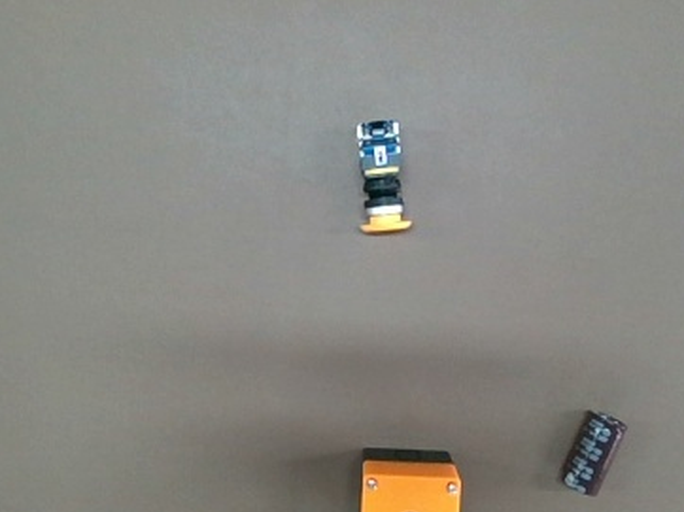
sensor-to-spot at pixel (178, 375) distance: 23.0 inches
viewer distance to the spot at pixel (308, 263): 22.7 inches
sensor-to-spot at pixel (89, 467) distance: 23.3 inches
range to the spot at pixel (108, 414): 23.2 inches
